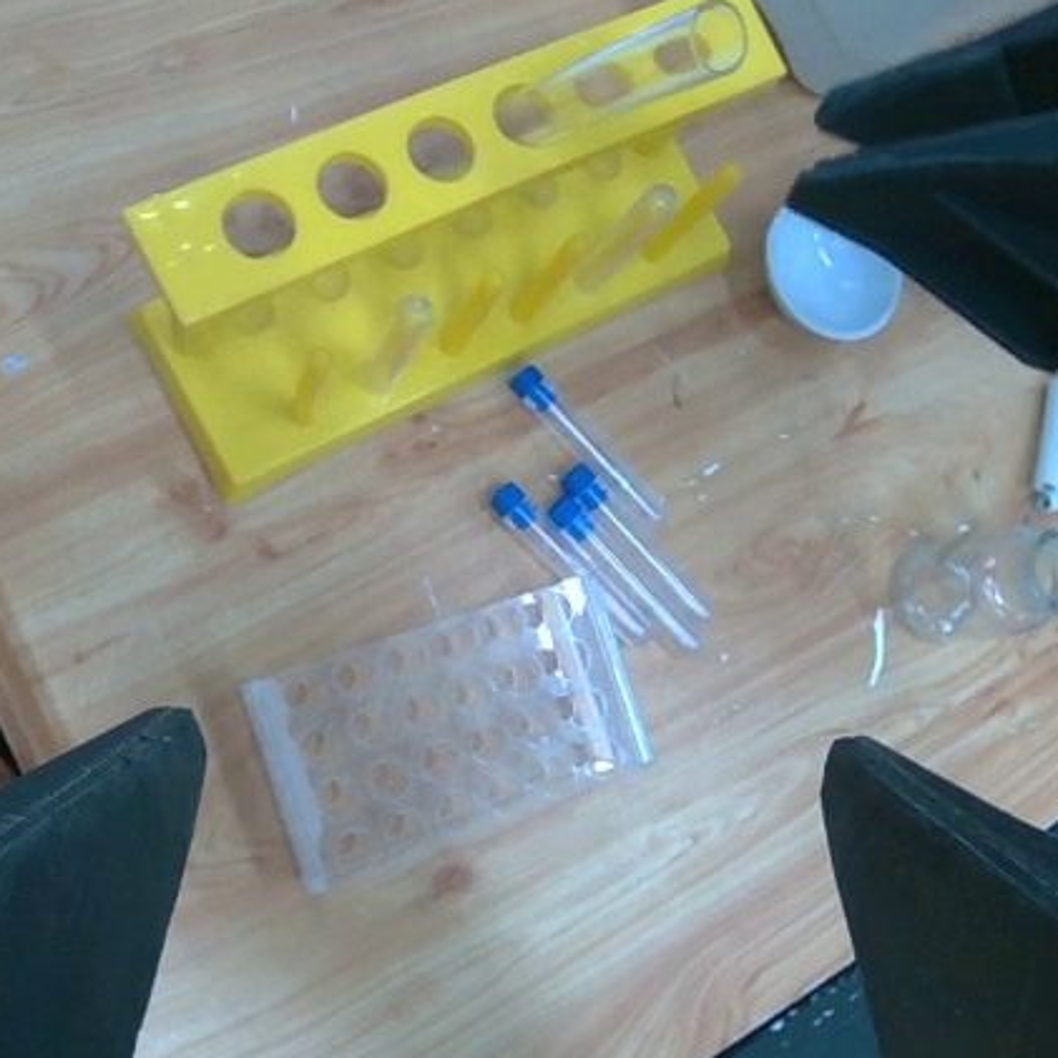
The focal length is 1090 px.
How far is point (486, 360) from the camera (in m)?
0.421
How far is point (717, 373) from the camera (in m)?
0.462
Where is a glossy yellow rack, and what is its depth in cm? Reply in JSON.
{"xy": [473, 245], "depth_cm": 42.2}
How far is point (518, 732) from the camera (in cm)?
41.7
